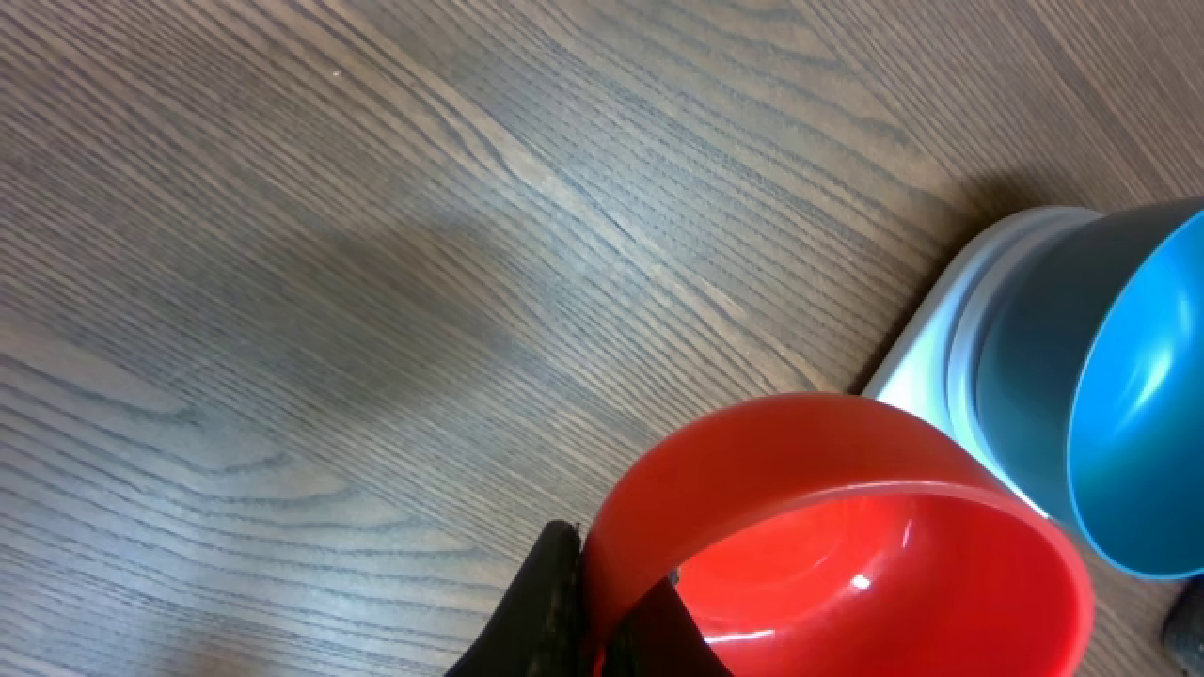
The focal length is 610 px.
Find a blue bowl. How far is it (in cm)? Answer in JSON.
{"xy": [1101, 450], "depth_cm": 32.2}
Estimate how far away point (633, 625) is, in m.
0.06
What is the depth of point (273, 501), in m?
0.26
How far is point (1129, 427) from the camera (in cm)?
32.3
